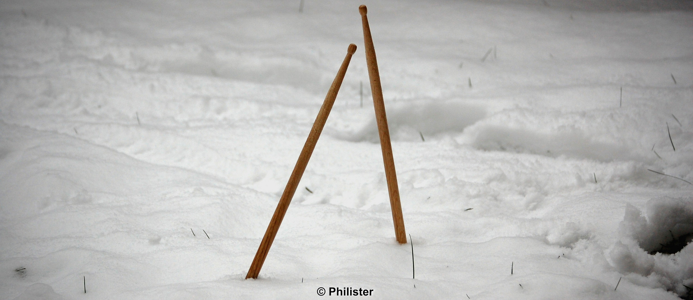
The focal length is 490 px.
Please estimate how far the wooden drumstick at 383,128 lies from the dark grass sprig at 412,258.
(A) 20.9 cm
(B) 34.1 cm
(A)
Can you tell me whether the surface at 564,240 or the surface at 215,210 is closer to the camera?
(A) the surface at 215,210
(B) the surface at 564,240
(B)
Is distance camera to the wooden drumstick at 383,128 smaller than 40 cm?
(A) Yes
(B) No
(B)
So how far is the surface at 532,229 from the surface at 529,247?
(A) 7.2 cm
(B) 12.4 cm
(A)
